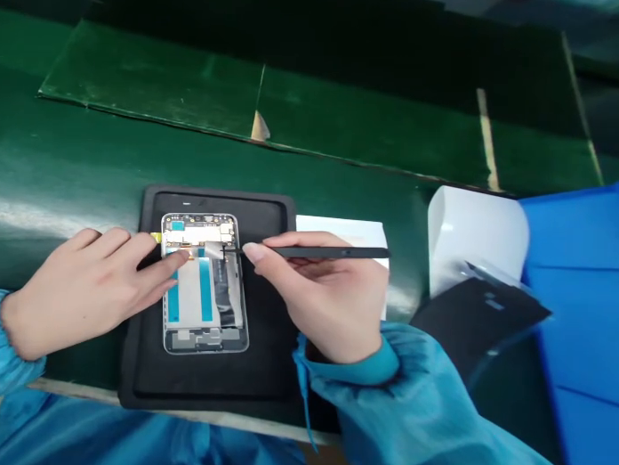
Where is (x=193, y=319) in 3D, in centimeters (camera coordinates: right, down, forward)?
(-9.5, 10.7, 25.9)

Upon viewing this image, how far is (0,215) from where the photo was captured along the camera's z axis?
0.560 ft

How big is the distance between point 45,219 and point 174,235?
0.130 meters

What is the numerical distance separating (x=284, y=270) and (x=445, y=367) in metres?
0.150

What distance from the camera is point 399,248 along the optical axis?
0.425m

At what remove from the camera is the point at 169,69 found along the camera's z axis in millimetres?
276

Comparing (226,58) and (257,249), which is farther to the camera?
(226,58)

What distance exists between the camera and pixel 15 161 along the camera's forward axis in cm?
18.0

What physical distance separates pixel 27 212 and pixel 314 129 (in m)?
0.345

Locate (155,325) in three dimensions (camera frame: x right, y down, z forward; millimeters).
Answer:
(-122, 113, 237)

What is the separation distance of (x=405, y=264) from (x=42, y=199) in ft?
1.343

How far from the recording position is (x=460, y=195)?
451mm

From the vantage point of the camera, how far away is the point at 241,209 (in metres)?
0.300

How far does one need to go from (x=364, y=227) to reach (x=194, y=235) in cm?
18.7

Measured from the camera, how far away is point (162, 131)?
0.879 ft

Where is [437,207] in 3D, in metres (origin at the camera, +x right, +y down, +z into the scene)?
(0.129, -0.042, 0.440)

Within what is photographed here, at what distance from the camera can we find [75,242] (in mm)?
168

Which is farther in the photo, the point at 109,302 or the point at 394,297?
the point at 394,297

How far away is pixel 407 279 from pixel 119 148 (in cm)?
36.8

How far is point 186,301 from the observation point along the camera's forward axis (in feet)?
0.842
